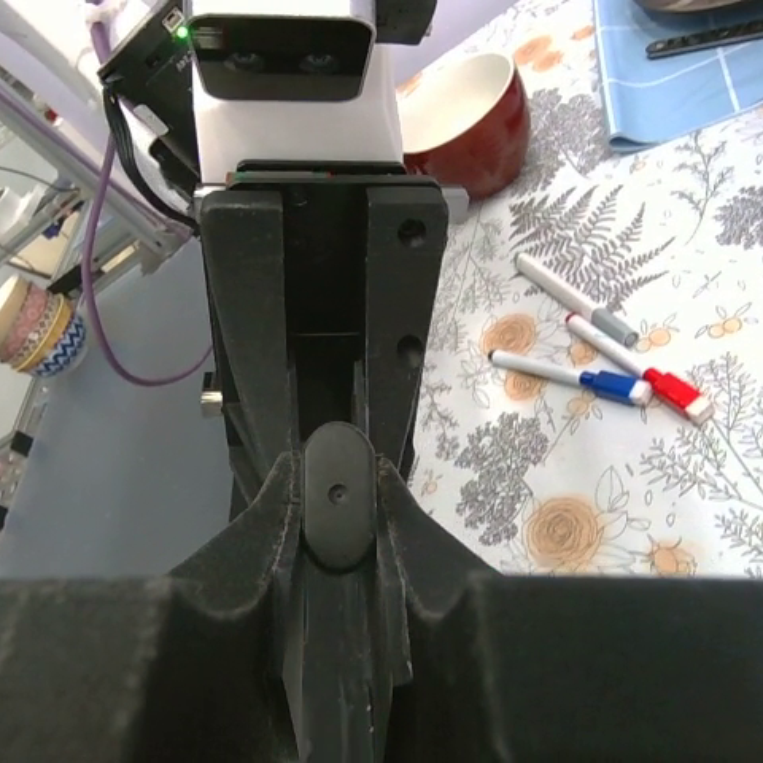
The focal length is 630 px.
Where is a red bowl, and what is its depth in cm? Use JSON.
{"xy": [461, 143], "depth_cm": 46.2}
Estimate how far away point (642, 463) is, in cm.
32.5
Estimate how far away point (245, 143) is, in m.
0.179
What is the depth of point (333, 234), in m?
0.183
